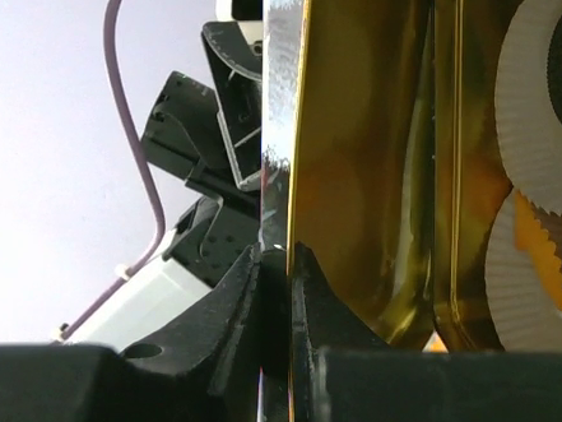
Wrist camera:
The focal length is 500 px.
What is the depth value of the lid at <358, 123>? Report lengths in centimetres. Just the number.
18.2
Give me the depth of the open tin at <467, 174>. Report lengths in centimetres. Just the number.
21.0
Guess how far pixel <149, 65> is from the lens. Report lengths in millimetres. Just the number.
765
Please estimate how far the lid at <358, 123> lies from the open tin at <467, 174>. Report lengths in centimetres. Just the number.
6.1
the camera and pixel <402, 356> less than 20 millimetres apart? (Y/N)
N
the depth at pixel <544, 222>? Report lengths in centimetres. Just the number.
19.1
